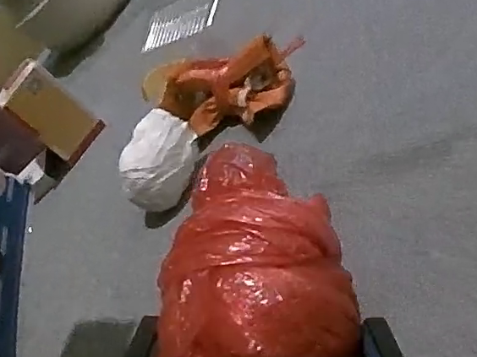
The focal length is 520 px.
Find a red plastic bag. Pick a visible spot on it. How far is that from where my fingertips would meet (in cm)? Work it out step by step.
Where the fingertips would meet: at (258, 337), depth ≈ 12.9 cm
Red plastic bag: at (262, 341), depth ≈ 9.3 cm
Forward = object depth - fingertip depth = 9.3 - 12.9 = -3.6 cm
Right of the fingertips ≈ 0.0 cm
Down from the fingertips ≈ -0.9 cm
Straight-line distance = √(forward² + right² + down²) = √((-3.6)² + 0.0² + (-0.9)²) = 3.7 cm
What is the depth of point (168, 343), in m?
0.10
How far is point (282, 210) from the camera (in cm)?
11.3
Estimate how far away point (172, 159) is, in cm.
27.6
